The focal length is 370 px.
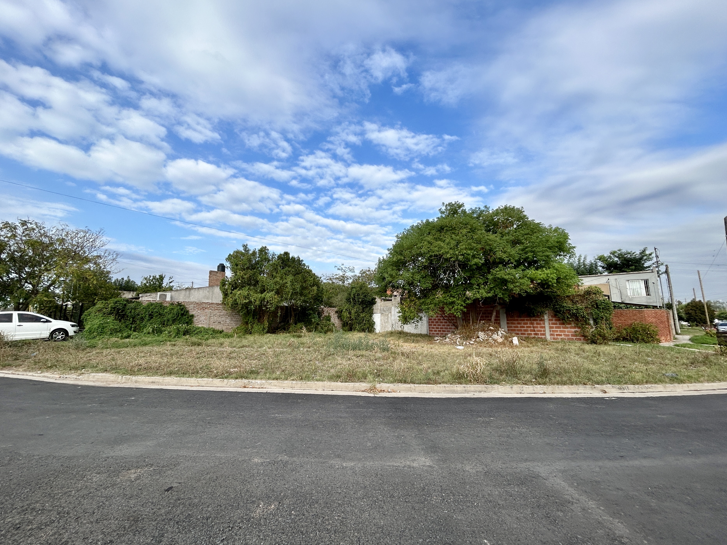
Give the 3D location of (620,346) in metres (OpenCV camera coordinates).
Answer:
(10.93, 3.16, 15.91)

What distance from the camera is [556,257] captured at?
55.3 feet

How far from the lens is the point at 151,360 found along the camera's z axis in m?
10.6

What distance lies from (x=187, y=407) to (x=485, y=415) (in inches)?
196

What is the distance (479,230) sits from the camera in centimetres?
1705

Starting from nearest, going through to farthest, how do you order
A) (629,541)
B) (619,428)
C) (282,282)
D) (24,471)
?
(629,541) < (24,471) < (619,428) < (282,282)

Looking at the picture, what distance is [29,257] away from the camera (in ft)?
61.5

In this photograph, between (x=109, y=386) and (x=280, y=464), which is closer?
(x=280, y=464)

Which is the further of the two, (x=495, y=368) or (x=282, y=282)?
(x=282, y=282)

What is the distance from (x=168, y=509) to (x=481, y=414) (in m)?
4.66

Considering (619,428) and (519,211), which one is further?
(519,211)

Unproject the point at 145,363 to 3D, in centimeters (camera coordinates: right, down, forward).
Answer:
(-609, 255, 1013)

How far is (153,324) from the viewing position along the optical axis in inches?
781

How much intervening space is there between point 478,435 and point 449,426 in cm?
50

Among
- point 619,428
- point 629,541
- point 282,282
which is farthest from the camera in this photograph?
point 282,282

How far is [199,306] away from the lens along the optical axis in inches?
870

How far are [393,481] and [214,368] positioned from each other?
7089mm

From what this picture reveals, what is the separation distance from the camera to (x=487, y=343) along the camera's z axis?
17.6 m

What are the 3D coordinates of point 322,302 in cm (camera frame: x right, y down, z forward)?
(-292, 212, 2606)

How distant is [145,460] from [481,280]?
15.0 m

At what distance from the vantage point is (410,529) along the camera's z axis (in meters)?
2.81

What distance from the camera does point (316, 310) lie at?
86.0 ft

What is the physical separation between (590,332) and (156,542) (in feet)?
64.8
